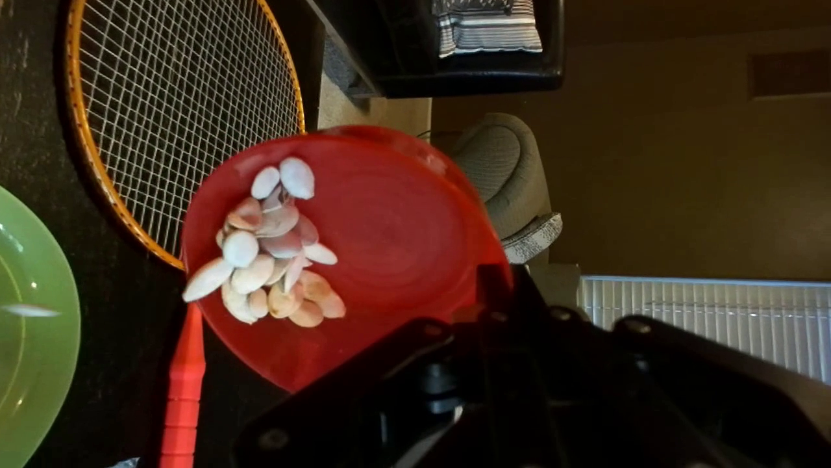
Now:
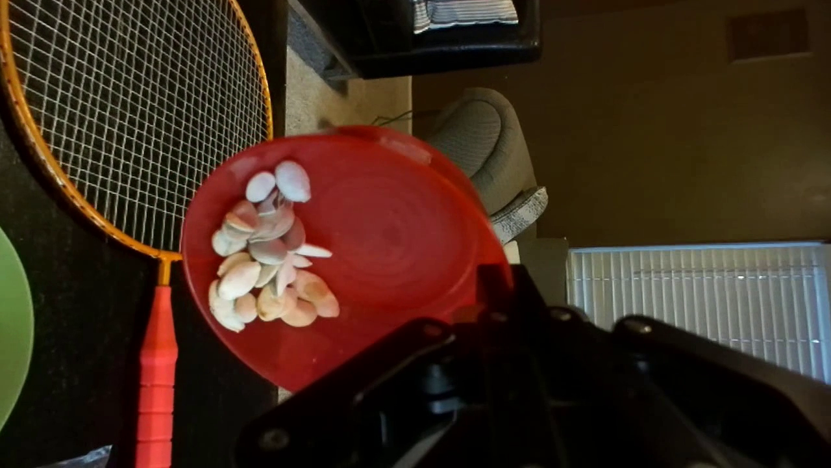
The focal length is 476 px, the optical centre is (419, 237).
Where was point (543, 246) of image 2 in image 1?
[554, 272]
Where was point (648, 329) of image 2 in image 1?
on the gripper
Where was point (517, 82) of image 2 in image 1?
[536, 107]
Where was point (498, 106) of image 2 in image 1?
[518, 132]
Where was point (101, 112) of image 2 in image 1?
[152, 133]
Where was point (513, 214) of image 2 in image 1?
[527, 239]
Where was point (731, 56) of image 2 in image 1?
[752, 93]
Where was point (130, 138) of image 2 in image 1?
[175, 158]
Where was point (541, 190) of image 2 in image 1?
[556, 216]
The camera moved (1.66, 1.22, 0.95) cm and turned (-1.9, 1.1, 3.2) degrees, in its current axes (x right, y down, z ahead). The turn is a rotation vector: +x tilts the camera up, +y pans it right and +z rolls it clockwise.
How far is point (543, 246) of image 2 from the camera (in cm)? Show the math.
Match in image 1: (554, 272)
Lens distortion: small
With the camera's turn undone = (554, 272) rotated by (1.9, -1.1, -3.2) degrees = (545, 249)
Disparity in y = 249 - 246 = 3 px, too small to triangulate
Depth ≈ 227.4 cm
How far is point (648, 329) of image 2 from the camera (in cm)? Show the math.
Match in image 1: it moves with the camera, so can't triangulate
Depth ≈ 11.7 cm
